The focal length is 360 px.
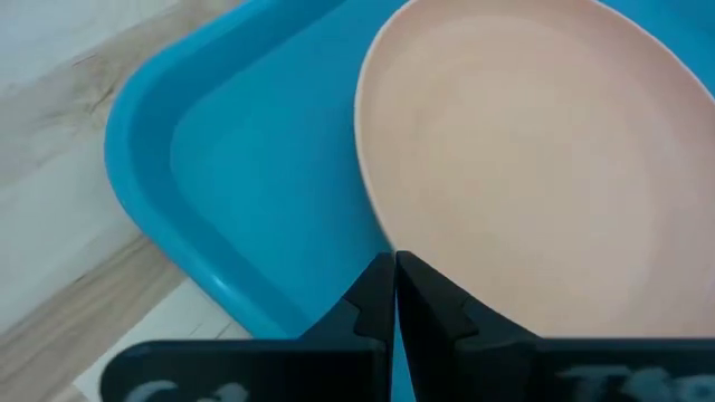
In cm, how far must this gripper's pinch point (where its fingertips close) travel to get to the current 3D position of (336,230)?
8.3

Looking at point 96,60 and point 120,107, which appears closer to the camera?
point 120,107

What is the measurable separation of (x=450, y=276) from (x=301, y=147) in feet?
0.346

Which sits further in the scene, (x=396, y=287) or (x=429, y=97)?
(x=429, y=97)

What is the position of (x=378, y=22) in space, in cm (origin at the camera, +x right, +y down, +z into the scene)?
(1.2, -12.4, 24.6)

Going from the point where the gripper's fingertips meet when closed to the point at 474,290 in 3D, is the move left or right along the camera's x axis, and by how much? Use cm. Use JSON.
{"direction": "right", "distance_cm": 4.7}

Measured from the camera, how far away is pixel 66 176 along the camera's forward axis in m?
0.170

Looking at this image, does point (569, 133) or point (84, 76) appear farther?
point (569, 133)

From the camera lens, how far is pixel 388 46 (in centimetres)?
19.9

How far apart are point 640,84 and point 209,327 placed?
0.302 metres

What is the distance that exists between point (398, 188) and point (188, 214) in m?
0.106

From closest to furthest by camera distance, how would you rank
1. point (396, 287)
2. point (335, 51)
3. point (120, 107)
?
point (396, 287) < point (120, 107) < point (335, 51)

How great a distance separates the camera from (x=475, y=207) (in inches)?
8.02

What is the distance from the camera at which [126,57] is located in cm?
19.8

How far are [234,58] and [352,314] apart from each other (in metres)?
0.184

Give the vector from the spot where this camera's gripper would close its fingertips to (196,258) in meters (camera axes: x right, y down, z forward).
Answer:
(-0.079, 0.003, 0.041)

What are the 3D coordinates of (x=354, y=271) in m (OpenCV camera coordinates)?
(-0.003, 0.034, 0.184)

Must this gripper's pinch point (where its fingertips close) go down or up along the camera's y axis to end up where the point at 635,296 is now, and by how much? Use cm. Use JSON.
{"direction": "down", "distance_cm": 3.3}

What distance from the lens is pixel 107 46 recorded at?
0.198m

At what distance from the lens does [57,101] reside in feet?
0.595

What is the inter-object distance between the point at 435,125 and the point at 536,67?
0.092 meters

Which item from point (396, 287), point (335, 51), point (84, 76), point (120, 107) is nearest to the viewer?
point (396, 287)

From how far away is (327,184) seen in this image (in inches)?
7.77

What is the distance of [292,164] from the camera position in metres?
0.197

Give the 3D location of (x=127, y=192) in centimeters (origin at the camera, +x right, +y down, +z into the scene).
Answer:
(-9.8, -0.5, 15.2)

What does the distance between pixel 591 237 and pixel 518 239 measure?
1.95 inches

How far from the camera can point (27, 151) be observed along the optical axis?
17.0 centimetres
